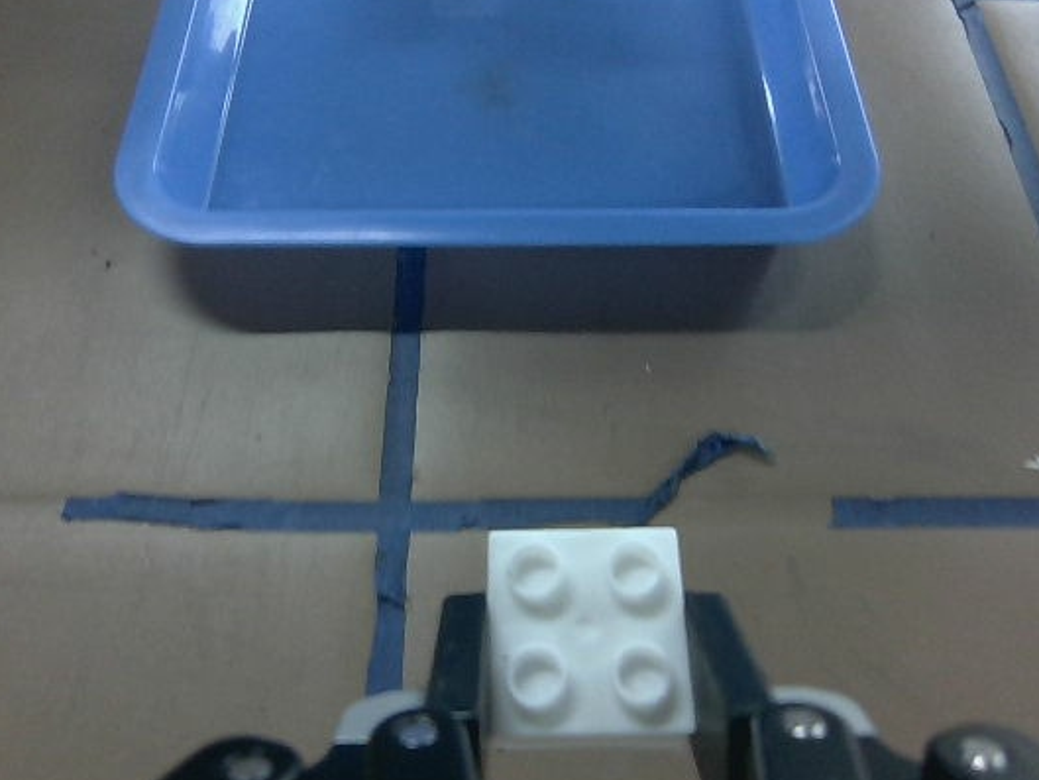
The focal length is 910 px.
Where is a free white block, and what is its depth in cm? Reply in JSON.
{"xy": [584, 602], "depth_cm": 14.7}
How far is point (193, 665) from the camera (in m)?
0.258
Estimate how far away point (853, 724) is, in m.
0.114
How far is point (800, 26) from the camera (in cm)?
35.6
